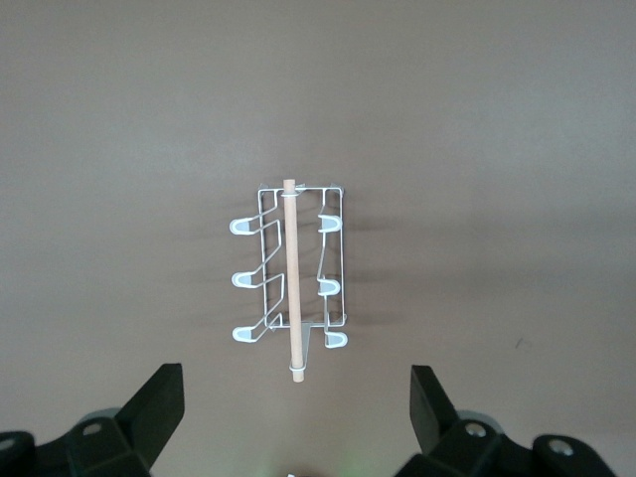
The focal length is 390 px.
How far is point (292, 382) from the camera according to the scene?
2.194 feet

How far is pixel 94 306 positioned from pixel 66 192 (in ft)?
0.646

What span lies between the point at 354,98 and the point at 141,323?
0.514 metres

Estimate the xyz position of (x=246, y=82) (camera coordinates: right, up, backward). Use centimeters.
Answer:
(-11.5, 24.7, -59.3)

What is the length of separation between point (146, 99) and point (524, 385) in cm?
78.3

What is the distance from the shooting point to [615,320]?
0.637 metres

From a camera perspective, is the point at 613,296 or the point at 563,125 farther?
the point at 613,296

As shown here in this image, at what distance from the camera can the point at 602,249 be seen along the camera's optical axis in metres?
0.620

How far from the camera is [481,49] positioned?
57.7 centimetres

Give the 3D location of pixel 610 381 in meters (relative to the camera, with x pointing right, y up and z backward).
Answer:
(0.496, -0.237, -0.654)

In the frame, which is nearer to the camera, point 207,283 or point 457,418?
point 457,418

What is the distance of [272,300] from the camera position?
64.7cm

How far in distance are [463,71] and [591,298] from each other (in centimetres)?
42.6

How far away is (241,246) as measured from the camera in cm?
63.4

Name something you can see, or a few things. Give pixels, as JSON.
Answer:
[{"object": "cup holder", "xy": [281, 227]}]

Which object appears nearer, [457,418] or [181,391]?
[457,418]

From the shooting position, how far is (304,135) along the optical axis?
1.980 ft

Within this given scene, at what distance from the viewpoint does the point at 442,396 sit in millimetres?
125
